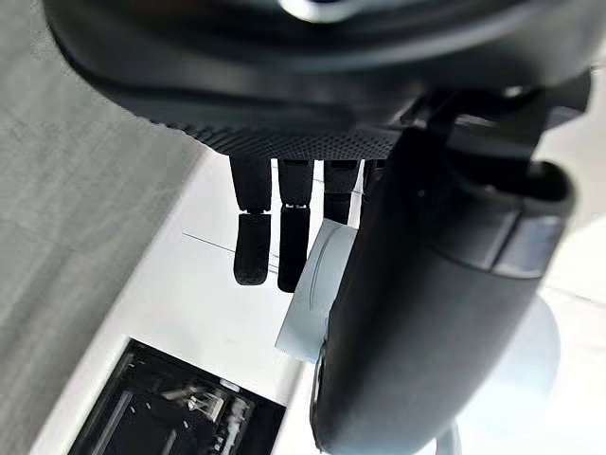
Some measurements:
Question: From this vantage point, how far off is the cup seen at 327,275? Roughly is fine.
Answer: It's 0.12 m away.

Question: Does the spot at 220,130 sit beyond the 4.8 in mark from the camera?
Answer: no

